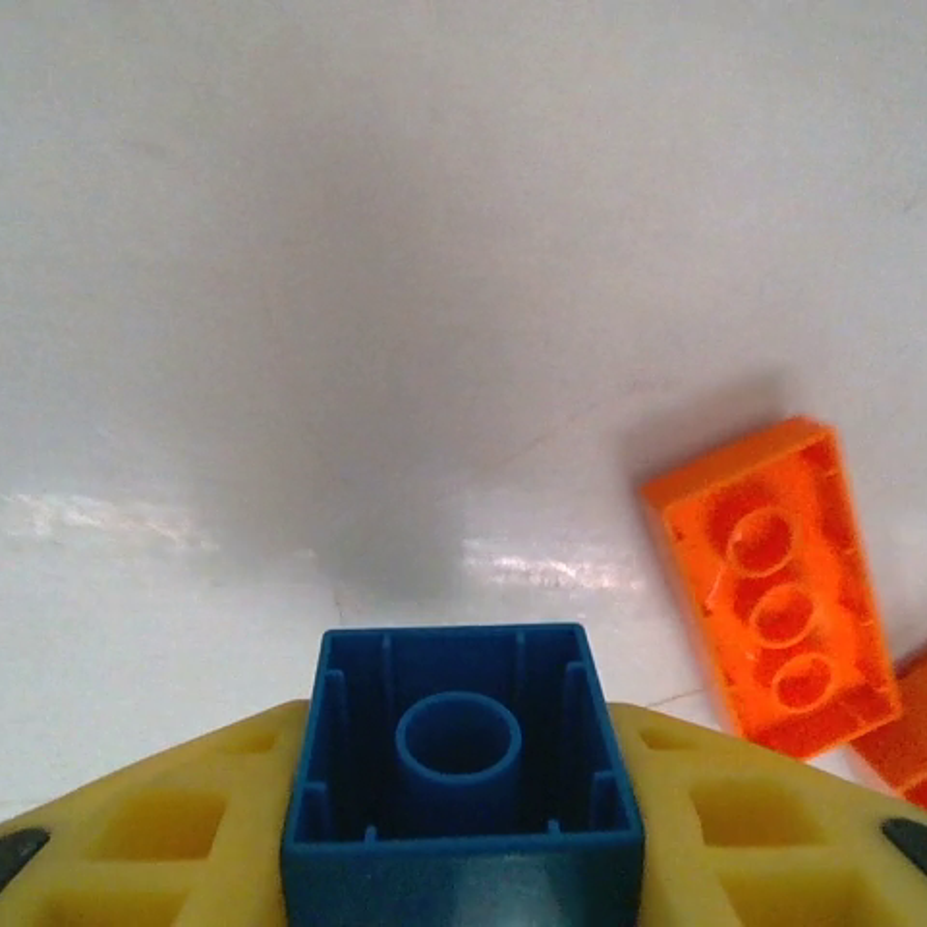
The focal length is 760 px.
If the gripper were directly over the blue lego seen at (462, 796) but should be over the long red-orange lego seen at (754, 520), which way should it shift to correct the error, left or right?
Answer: right
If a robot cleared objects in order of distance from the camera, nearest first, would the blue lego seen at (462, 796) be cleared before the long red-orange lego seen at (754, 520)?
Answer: yes
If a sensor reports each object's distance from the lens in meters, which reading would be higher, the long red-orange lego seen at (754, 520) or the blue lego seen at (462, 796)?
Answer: the long red-orange lego
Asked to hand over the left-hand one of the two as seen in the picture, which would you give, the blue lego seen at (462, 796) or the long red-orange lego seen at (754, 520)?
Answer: the blue lego
